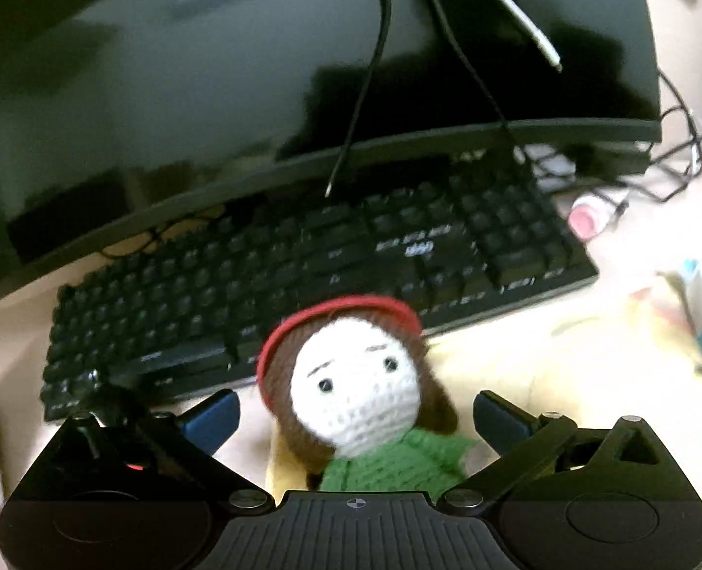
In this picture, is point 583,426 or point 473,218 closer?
point 583,426

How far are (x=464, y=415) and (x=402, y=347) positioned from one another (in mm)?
59

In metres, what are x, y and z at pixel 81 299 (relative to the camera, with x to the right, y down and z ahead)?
(-0.227, 0.009, 0.249)

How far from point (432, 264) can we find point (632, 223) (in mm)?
221

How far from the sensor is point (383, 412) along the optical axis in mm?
129

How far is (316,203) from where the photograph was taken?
257 millimetres

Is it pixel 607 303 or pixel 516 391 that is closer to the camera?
pixel 516 391

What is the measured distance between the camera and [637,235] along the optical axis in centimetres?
25.3

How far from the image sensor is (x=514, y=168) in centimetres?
26.0

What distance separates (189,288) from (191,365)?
58mm

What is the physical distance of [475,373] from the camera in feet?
0.615

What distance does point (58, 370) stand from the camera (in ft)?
0.708

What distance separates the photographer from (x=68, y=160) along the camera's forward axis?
210 mm

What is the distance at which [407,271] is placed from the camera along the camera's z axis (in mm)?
225

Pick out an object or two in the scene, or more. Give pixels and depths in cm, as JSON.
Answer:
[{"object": "yellow cloth", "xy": [576, 372], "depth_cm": 17.1}, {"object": "crochet doll", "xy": [355, 396], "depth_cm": 12.8}]

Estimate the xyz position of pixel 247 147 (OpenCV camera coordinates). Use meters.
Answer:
(-0.068, -0.091, 0.225)

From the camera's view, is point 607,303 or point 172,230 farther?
point 172,230

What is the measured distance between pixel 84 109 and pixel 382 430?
28.3 cm
